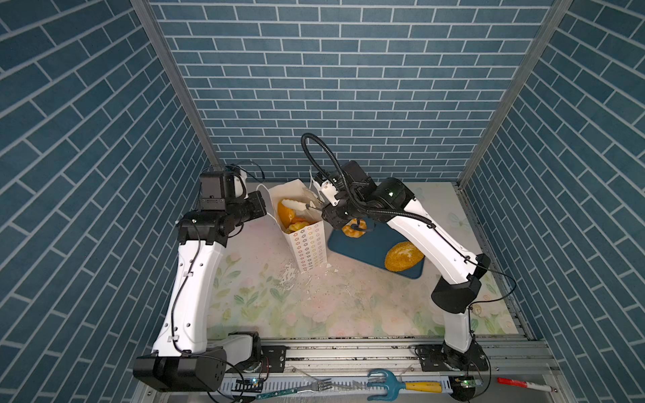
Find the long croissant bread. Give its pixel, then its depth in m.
(298, 225), 0.813 m
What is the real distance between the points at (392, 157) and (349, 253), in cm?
49.6
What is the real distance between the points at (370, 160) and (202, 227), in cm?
88.0
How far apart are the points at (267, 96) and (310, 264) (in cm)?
65.3
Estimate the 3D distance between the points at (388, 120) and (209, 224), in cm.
81.9
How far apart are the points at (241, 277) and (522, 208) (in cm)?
105.3
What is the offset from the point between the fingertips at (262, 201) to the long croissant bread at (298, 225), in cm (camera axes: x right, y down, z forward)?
9.2, 7.8, 8.7
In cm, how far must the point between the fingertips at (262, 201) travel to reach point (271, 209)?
7.3
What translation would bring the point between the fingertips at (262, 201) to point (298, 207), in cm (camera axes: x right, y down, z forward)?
10.0, 1.8, 2.8
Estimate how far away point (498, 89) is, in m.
0.928
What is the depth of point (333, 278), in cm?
92.6
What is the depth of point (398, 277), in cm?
91.2
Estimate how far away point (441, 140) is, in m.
1.102
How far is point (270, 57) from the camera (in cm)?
84.1
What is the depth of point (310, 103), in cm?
96.3
